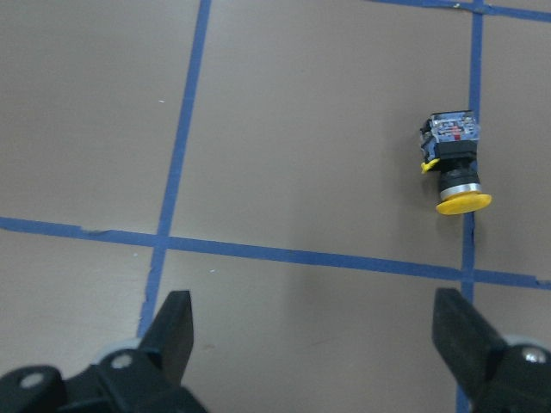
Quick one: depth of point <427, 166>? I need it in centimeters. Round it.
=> Depth: 31 cm.
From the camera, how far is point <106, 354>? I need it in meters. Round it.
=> The depth is 0.29 m.
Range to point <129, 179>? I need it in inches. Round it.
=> It's roughly 13 in from the lens.
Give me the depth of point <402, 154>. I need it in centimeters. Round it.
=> The depth is 33 cm.
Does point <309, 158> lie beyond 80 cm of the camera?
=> no
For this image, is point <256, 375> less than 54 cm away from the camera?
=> yes
